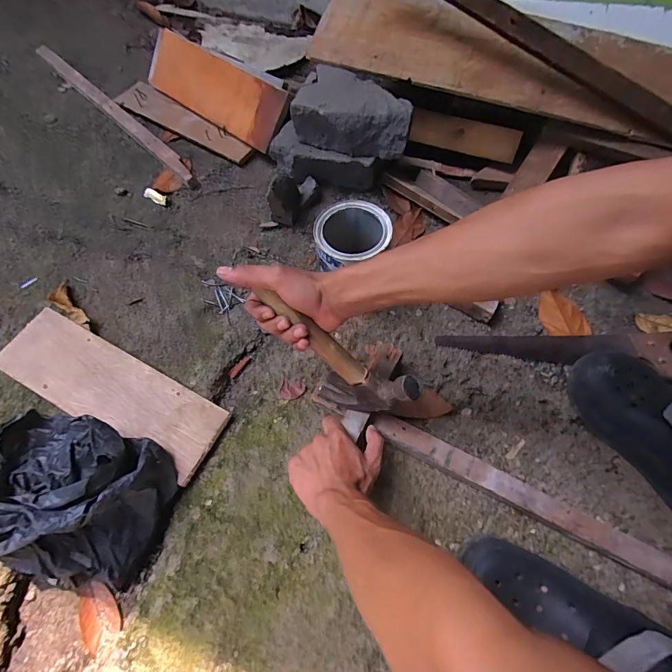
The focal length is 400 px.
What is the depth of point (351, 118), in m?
0.650
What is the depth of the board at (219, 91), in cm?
80.1
